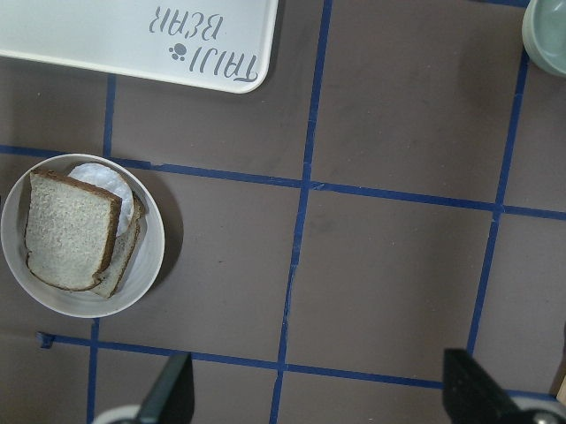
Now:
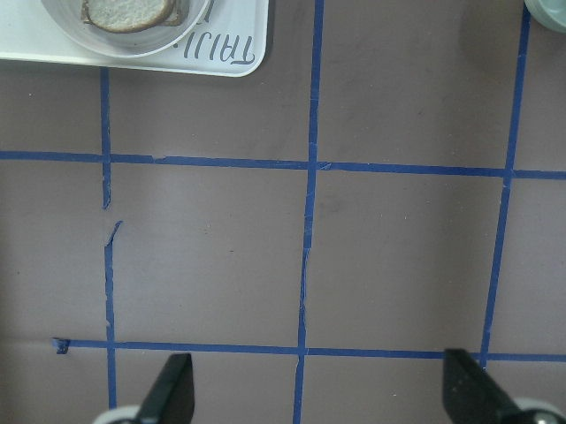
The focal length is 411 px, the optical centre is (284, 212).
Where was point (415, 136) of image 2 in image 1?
[408, 164]
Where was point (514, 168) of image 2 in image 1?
[504, 203]
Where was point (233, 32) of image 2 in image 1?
[238, 50]
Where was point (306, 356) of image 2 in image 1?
[285, 372]
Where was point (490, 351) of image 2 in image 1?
hidden
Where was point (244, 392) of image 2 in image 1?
[220, 403]
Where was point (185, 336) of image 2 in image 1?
[167, 342]
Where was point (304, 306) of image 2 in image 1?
[287, 322]
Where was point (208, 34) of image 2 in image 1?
[214, 50]
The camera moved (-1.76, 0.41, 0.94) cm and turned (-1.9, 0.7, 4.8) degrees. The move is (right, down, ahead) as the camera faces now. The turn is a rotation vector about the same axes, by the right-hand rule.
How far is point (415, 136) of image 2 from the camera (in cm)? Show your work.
Match in image 1: (408, 164)
Lens distortion: small
Without the rotation = (408, 164) rotated by (1.9, -0.7, -4.8) degrees = (398, 140)
Shift in x = 398 − 415 = -17 px
Pixels from centre = 398 − 284 = 114 px
Depth = (focal length × move right − pixels from centre × move ahead) / shift = (411 × (-1.76) − 114 × 0.94) / (-17) = (-723.36 − 107.16) / (-17) = -830.52 / (-17) = 48.9 cm
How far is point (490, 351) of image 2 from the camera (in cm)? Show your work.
Match in image 1: hidden, so can't triangulate
Depth by eye ≈ 53.2 cm
